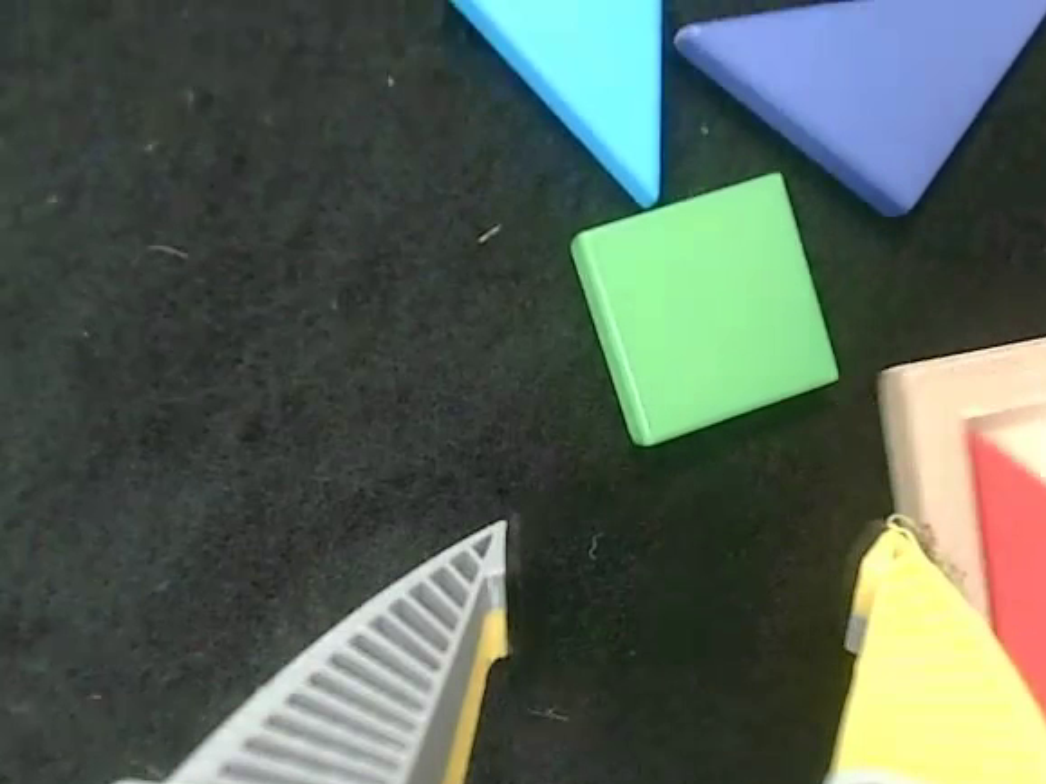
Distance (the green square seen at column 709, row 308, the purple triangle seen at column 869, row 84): 44 mm
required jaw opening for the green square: 35 mm
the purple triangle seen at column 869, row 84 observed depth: 131 mm
